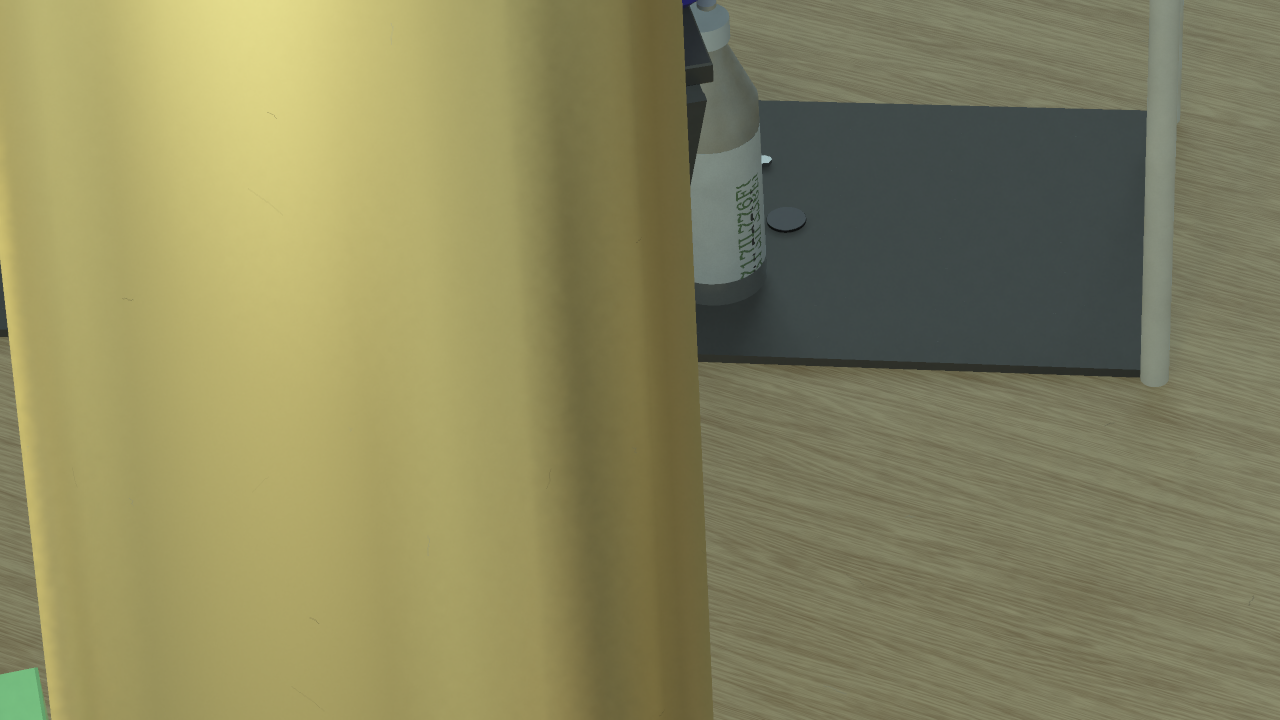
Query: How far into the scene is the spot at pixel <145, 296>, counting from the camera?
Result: 41.8 centimetres from the camera.
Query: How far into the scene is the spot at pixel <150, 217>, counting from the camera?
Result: 41.4 centimetres from the camera.
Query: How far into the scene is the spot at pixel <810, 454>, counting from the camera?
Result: 208.7 centimetres from the camera.
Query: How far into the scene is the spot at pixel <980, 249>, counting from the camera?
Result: 221.3 centimetres from the camera.
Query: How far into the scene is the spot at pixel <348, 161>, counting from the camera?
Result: 40.7 centimetres from the camera.
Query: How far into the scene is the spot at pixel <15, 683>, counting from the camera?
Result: 95.0 centimetres from the camera.
